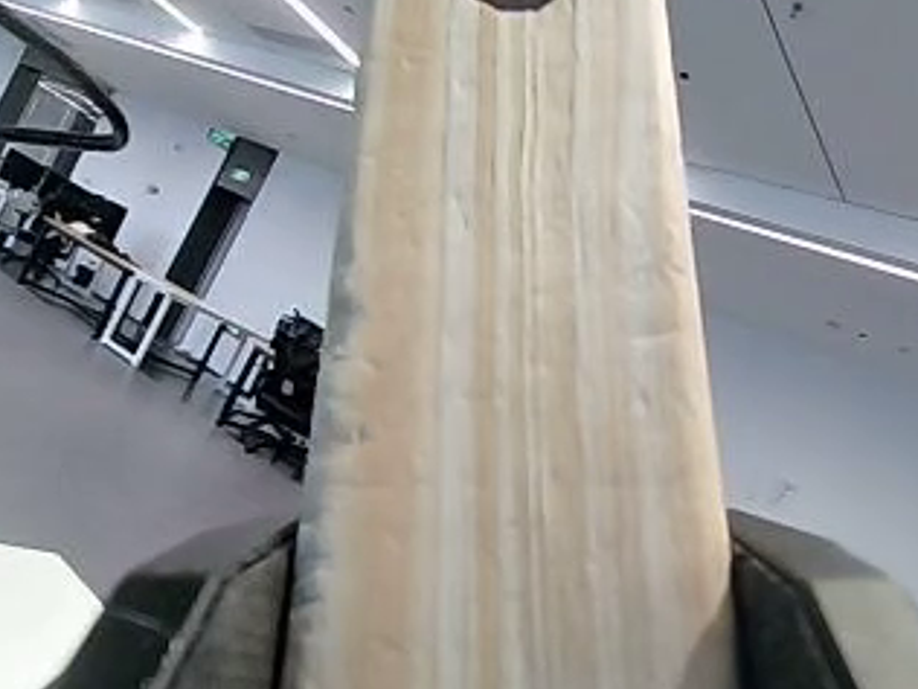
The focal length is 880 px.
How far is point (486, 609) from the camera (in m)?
0.078
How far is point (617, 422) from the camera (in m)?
0.085
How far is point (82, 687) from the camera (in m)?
0.061
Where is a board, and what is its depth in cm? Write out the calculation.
Location: (512, 306)
Opposite edges: (333, 314), (695, 287)
Span in pixels = √((695 - 333)² + (314 - 287)²) = 363 px
Actual span ≈ 3.8 cm
Depth = focal length · actual span / span in pixels = 880 · 3.8 / 363 = 9.2 cm
